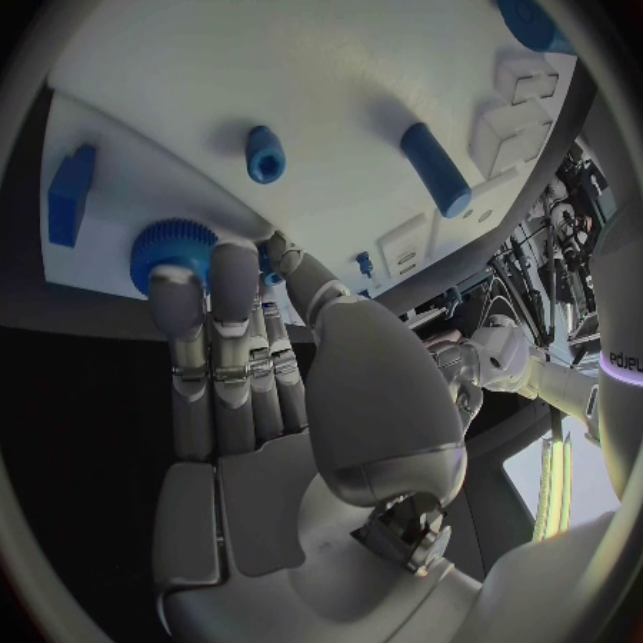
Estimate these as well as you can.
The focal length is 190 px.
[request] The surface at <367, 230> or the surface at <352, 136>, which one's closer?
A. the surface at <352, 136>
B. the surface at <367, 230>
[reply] A
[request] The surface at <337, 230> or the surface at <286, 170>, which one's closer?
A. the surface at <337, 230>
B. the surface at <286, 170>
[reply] B
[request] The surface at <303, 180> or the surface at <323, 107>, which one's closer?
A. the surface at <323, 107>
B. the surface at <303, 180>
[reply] A
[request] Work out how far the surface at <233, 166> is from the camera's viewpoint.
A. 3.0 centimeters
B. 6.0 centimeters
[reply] B
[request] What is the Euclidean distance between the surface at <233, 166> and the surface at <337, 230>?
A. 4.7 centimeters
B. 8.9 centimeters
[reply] B
